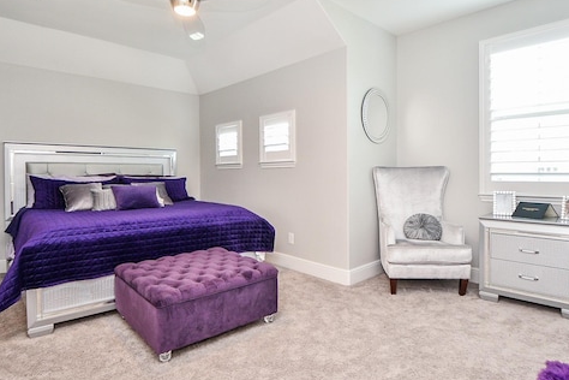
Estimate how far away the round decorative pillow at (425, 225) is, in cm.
347.3
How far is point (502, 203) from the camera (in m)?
3.129
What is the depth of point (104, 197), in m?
3.561
